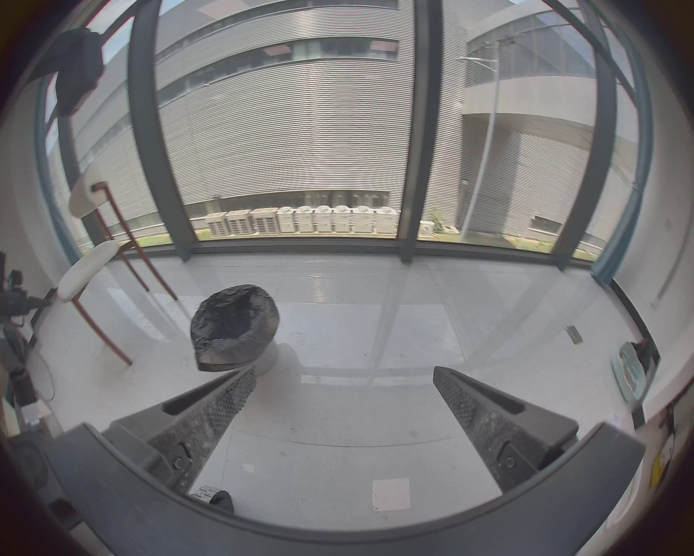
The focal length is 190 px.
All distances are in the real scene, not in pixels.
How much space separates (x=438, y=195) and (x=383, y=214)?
0.34m

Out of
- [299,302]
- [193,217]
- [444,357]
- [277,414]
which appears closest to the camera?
[277,414]

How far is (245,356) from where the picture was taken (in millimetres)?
421

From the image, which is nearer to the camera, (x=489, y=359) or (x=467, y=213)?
(x=489, y=359)

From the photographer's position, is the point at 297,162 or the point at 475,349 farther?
the point at 297,162

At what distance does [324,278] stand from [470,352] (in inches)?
28.61

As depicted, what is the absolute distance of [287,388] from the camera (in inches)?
21.23

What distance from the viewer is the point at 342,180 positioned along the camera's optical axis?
0.91 m

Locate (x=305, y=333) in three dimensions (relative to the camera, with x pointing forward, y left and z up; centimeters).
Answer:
(69.6, 15.7, -20.7)

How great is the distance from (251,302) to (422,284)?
77.0 cm

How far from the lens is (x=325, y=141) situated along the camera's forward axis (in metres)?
0.78

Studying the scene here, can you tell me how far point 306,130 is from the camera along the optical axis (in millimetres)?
743

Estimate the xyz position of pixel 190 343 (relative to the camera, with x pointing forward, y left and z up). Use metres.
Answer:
(0.625, 0.656, -0.266)

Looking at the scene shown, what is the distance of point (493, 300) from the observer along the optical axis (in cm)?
80.2

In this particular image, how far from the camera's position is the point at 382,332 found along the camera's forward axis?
2.303 ft

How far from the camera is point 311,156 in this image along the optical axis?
2.715ft

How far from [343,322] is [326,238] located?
0.56 m

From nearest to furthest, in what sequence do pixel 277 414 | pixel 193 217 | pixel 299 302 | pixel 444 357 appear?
pixel 277 414 → pixel 444 357 → pixel 299 302 → pixel 193 217

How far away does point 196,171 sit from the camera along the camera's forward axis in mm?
821

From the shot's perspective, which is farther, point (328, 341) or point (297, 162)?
point (297, 162)

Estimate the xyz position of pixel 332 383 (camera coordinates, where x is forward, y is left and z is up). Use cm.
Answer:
(55.8, 4.4, -33.5)

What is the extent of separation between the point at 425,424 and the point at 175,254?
1.79 meters

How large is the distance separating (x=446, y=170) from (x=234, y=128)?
3.726 feet
